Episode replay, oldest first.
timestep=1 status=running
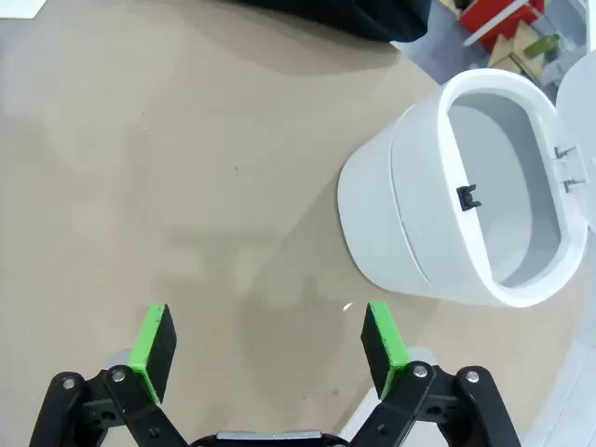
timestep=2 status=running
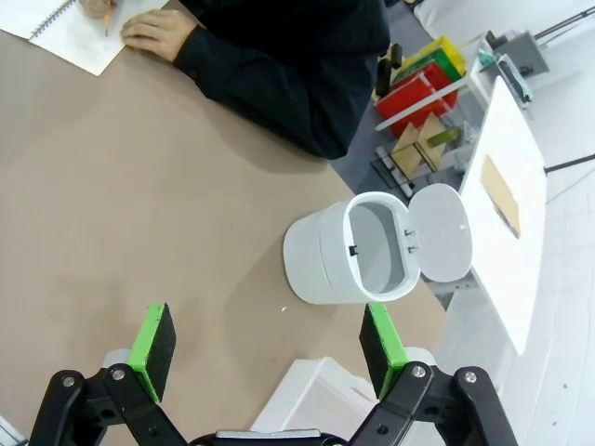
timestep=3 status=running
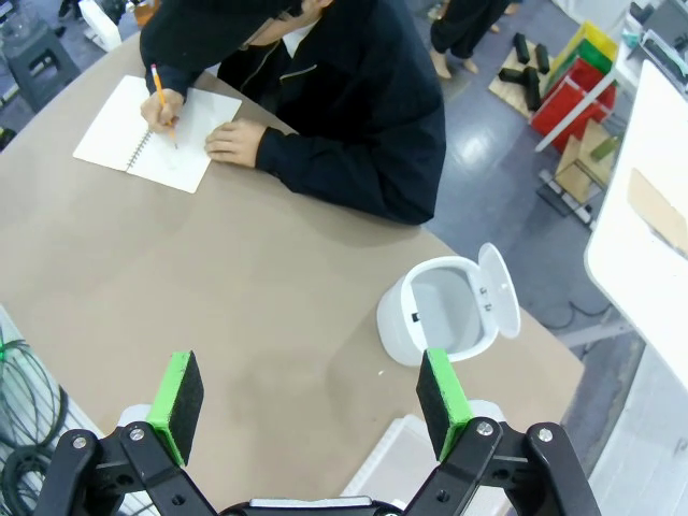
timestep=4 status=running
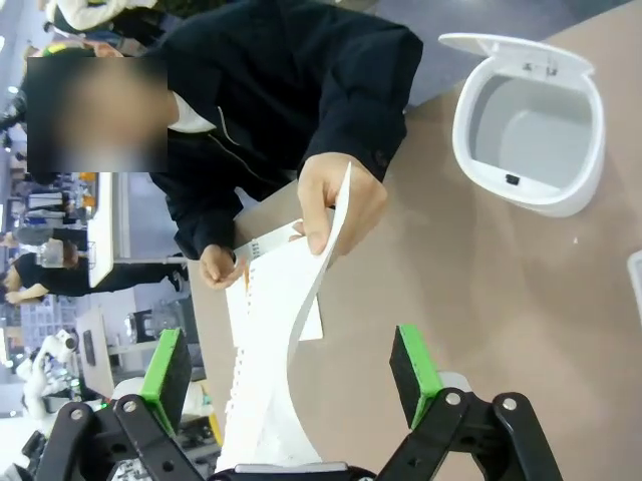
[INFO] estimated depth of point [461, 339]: 43.4 cm
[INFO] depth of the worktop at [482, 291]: 41.7 cm
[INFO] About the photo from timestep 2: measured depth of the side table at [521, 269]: 95.9 cm
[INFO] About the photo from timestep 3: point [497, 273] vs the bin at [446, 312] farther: the bin at [446, 312]
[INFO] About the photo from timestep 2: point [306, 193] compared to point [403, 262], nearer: point [403, 262]
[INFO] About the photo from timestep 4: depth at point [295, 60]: 48.3 cm
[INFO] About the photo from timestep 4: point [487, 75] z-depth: 28.3 cm
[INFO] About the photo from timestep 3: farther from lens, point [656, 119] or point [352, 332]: point [656, 119]
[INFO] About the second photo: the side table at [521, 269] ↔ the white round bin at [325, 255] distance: 91.6 cm
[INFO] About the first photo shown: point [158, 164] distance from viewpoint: 23.9 cm
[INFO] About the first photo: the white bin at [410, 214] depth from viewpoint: 17.4 cm
